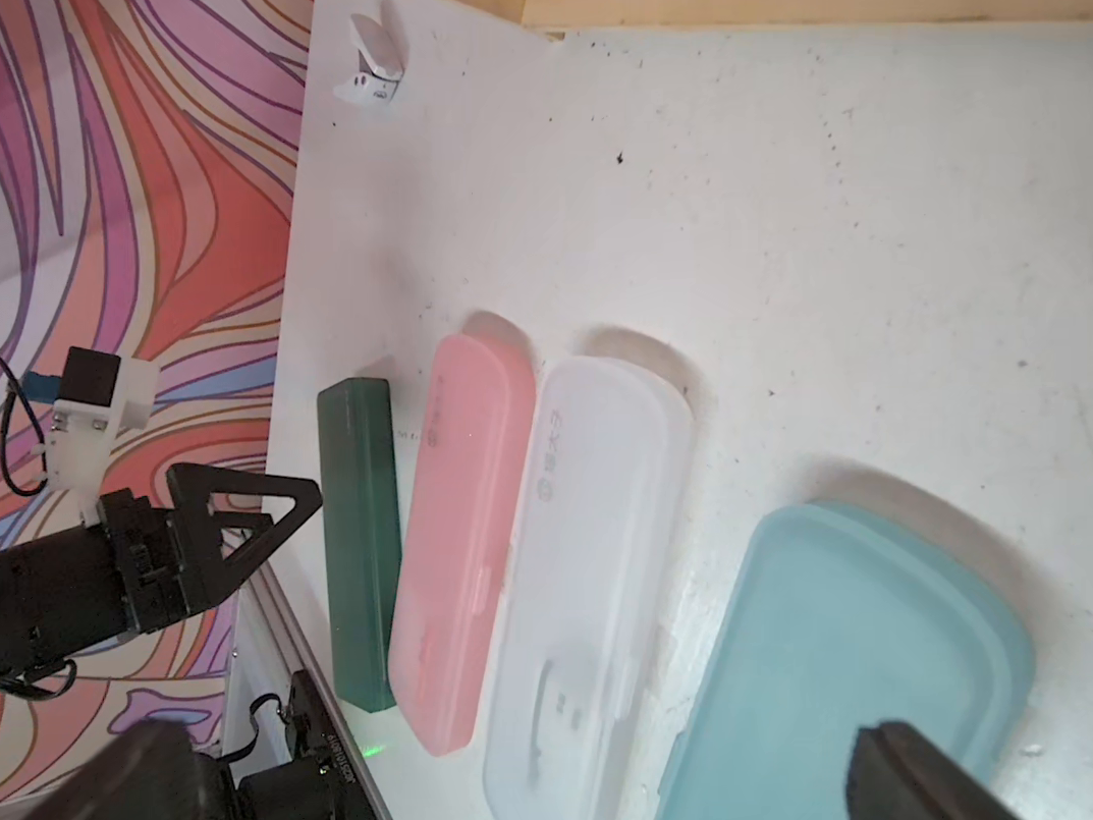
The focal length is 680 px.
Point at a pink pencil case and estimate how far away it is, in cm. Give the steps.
Position in the image: (467, 460)
Edges: (427, 750), (490, 340)
Size in the image = √((490 - 427)² + (750 - 340)²) = 415 px
True size ≈ 21.9 cm
Distance from the camera = focal length × true size / size in the image = 680 × 21.9 / 415 = 35.9 cm
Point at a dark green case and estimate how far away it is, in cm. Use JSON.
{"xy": [358, 435], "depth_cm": 44.7}
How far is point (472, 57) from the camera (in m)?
0.38
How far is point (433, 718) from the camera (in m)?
0.38
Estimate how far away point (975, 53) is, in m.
0.18
